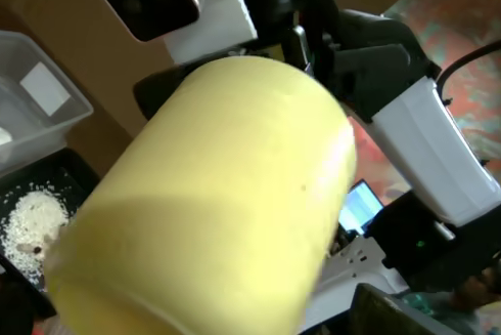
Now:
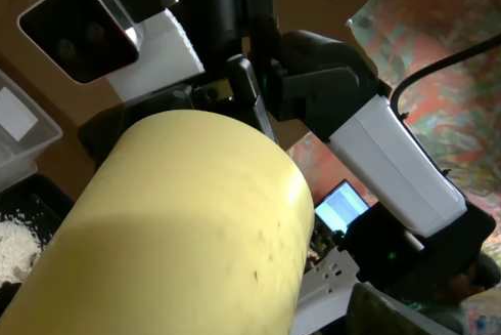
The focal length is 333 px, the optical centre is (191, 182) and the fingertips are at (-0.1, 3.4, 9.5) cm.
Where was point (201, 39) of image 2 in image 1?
[257, 10]
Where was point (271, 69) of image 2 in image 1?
[323, 43]
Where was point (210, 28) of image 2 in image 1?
out of view
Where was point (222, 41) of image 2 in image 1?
[277, 13]
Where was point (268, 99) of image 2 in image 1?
[317, 72]
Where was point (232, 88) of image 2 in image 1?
[284, 53]
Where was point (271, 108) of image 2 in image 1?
[320, 78]
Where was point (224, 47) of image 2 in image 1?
[277, 20]
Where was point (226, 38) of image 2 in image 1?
[281, 10]
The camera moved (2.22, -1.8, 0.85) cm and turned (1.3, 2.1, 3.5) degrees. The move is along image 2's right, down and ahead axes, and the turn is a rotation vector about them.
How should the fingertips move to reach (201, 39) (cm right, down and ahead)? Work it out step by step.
Match in image 1: (257, 10)
Lens distortion: small
Without the rotation = (257, 10) rotated by (-1.3, -2.1, -3.5) degrees = (234, 17)
Shift in x = 234 - 201 = 33 px
Pixels from centre = 234 - 191 = 43 px
Depth = (focal length * move right - pixels from centre * move ahead) / shift = (333 * 2.22 - 43 * 0.85) / 33 = (739.26 - 36.55) / 33 = 702.71 / 33 = 21.3 cm
Right of the camera = (x - centre x) * depth / focal length = (201 - 191) * 21.3 / 333 = 0.6 cm
Down from the camera = (y - centre y) * depth / focal length = (39 - 182) * 21.3 / 333 = -9.1 cm
From the fingertips = (right, down, depth) - fingertips = (0.6, -9.1, 21.3) - (-0.1, 3.4, 9.5) = (0.7, -12.5, 11.8) cm
Is that point where the fingertips would close? no
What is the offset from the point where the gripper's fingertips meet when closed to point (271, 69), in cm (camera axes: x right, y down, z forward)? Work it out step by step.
Match in image 1: (323, 43)
Lens distortion: small
Without the rotation = (323, 43) rotated by (-1.3, -2.1, -3.5) degrees = (300, 46)
Shift in x = 300 - 271 = 29 px
Pixels from centre = 300 - 191 = 109 px
Depth = (focal length * move right - pixels from centre * move ahead) / shift = (333 * 2.22 - 109 * 0.85) / 29 = (739.26 - 92.65) / 29 = 646.61 / 29 = 22.3 cm
Right of the camera = (x - centre x) * depth / focal length = (271 - 191) * 22.3 / 333 = 5.4 cm
Down from the camera = (y - centre y) * depth / focal length = (69 - 182) * 22.3 / 333 = -7.6 cm
From the fingertips = (right, down, depth) - fingertips = (5.4, -7.6, 22.3) - (-0.1, 3.4, 9.5) = (5.5, -11.0, 12.8) cm
Is that point where the fingertips would close? no
